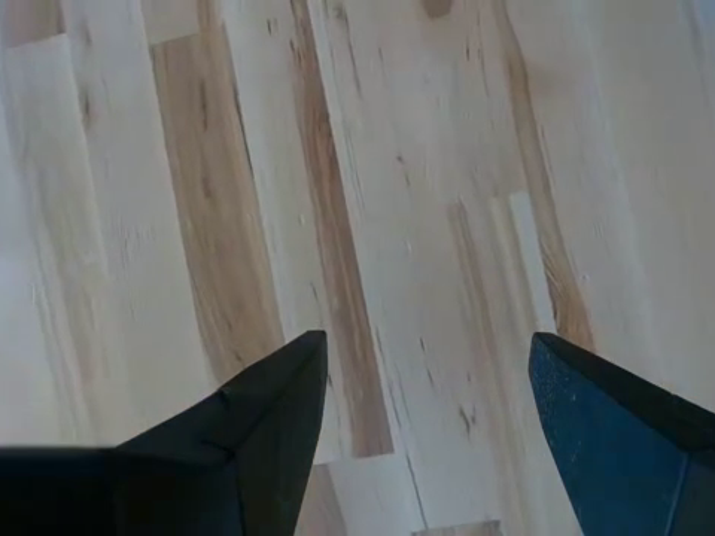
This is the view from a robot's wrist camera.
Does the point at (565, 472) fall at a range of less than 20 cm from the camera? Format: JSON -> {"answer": true}
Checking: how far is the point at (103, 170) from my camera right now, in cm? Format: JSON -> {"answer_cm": 26.6}
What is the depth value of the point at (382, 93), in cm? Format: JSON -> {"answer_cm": 24.1}
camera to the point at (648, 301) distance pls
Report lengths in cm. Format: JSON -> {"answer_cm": 21.5}
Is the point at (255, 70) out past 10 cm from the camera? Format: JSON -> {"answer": true}
